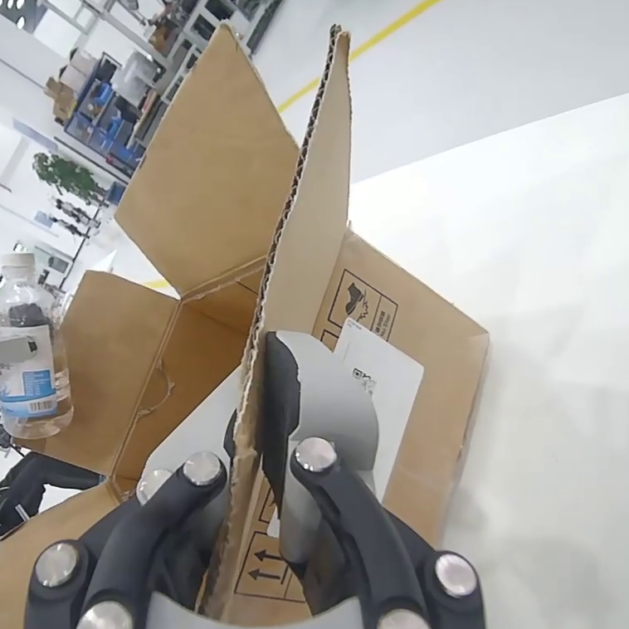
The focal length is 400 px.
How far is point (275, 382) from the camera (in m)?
0.110
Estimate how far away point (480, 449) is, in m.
0.290
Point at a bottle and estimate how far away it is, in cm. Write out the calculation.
Position in the image: (33, 389)
Endpoints: (12, 253), (41, 437)
Apparent span = sqrt((41 - 12)**2 + (437 - 253)**2) = 186 px
True span ~ 17.7 cm
Depth = focal length * true span / apparent span = 400 * 17.7 / 186 = 38.1 cm
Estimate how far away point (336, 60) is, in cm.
13.5
